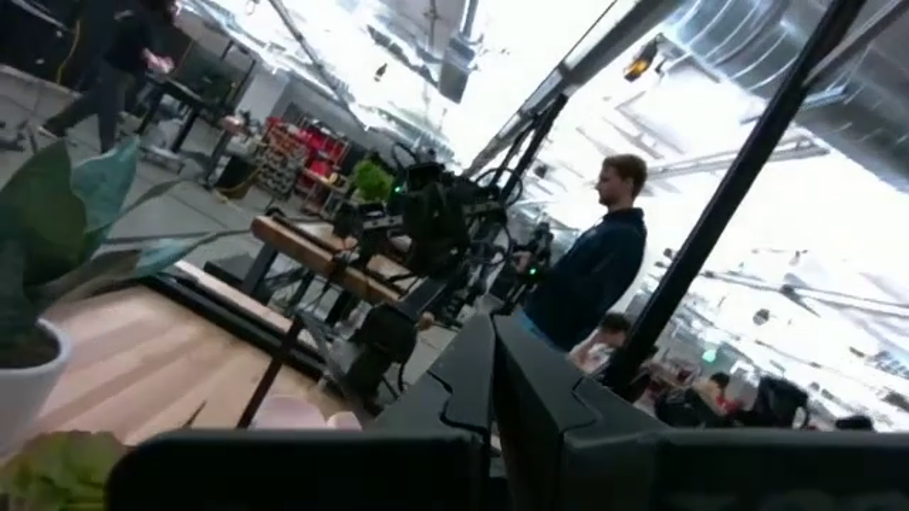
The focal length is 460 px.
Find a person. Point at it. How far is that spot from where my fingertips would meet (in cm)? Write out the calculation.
Where the fingertips would meet: pixel (500, 340), depth ~ 11.0 cm
Person: pixel (595, 268), depth ~ 235.1 cm
Forward = object depth - fingertip depth = 235.1 - 11.0 = 224.1 cm
Right of the fingertips ~ 69.4 cm
Down from the fingertips ~ 2.6 cm
Total distance = sqrt(forward**2 + right**2 + down**2) = sqrt(224.1**2 + 69.4**2 + 2.6**2) = 234.6 cm
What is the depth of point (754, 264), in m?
4.466
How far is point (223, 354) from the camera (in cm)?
65.6
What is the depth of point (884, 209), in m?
3.183
